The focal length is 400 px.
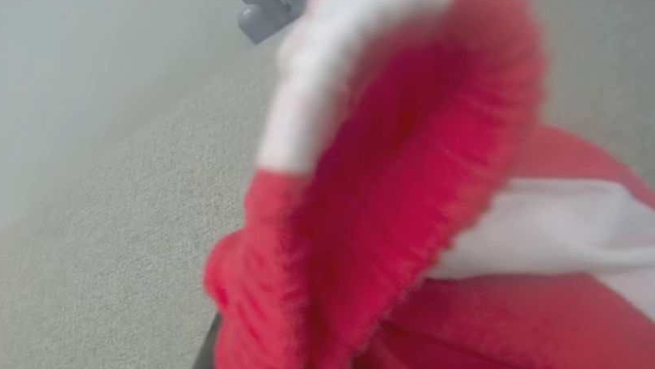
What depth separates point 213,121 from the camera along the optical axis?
0.886ft

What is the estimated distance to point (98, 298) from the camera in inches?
9.50

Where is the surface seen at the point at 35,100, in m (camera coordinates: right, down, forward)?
(-0.471, -0.139, 0.597)

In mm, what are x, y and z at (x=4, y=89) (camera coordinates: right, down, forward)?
(-503, -153, 566)

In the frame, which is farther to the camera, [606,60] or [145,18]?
[145,18]

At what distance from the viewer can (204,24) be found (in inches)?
21.91

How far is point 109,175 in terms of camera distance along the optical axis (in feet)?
1.013

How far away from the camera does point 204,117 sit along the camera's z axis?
0.278 meters

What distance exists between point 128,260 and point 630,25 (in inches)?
10.84

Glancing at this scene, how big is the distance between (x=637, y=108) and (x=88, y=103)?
69.5 centimetres

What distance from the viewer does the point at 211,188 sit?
0.774ft

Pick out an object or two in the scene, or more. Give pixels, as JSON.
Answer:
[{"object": "garment", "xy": [395, 227]}]

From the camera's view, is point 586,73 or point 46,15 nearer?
point 586,73

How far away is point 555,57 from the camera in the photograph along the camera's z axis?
0.178 meters

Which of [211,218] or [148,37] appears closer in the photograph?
[211,218]

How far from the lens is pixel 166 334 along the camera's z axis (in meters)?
0.200

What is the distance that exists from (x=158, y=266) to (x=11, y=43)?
0.504 meters

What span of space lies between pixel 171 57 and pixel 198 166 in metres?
0.407
